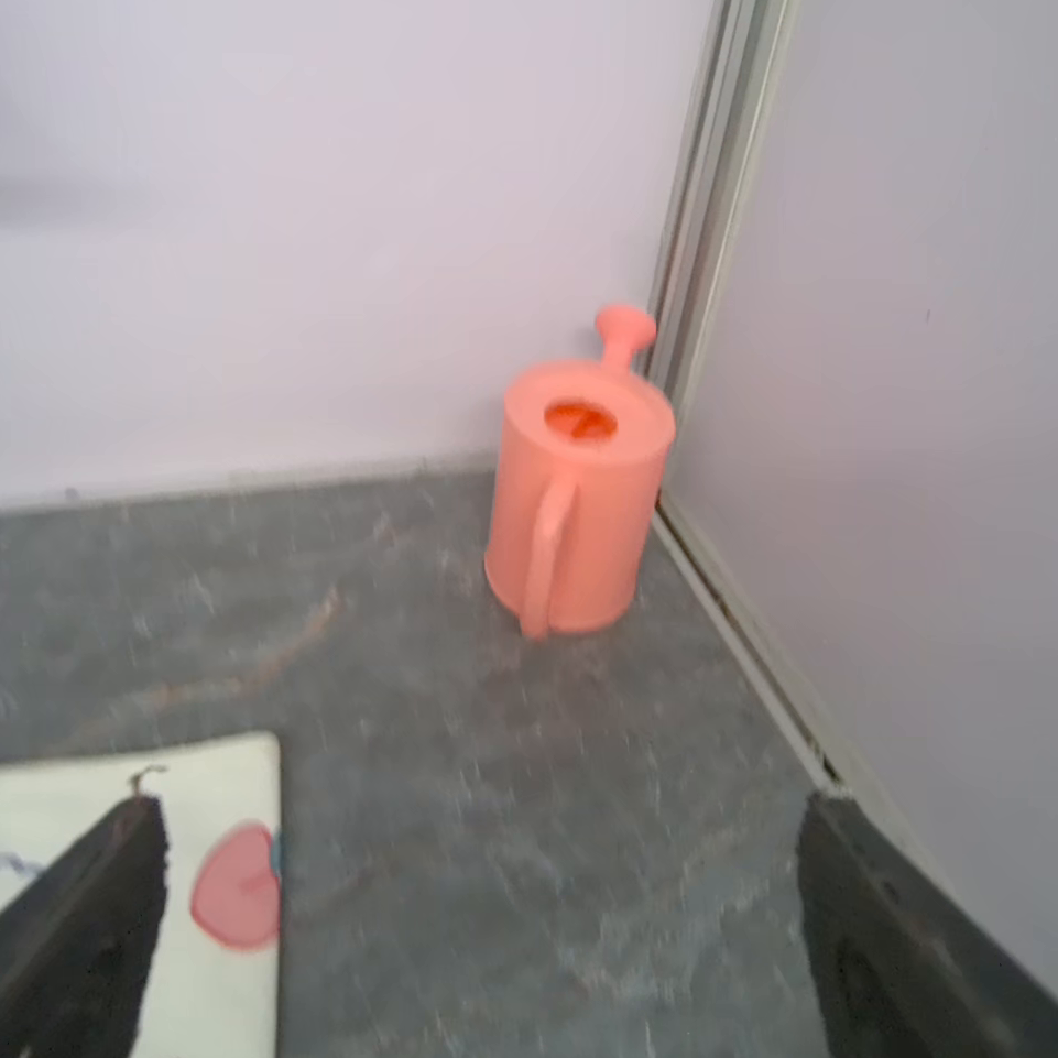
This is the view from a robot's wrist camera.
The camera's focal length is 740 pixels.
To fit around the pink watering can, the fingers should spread 3.4 in.
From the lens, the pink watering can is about 15.4 in away.
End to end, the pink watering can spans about 7.8 in.
